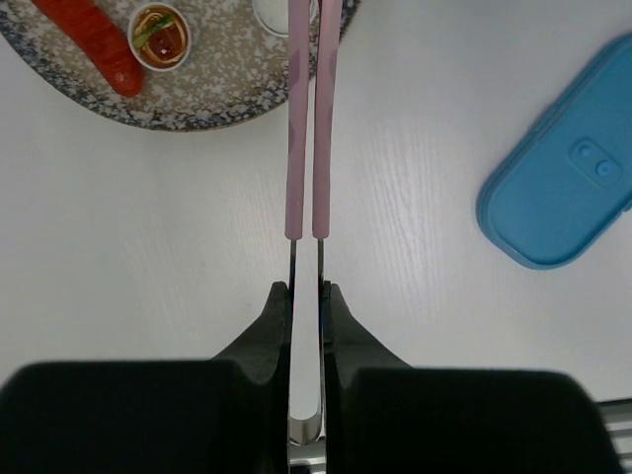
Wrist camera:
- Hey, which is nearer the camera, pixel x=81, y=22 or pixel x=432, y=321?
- Pixel x=81, y=22.
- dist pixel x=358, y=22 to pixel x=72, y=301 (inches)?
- 13.3 inches.
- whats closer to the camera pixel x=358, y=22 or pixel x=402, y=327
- Pixel x=358, y=22.
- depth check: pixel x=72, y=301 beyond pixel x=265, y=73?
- Yes.
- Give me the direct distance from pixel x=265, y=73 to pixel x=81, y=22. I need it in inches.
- 4.8 inches.
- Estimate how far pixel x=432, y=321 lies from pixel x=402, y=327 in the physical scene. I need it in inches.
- 1.1 inches.
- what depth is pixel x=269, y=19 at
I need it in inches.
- 9.8 inches.
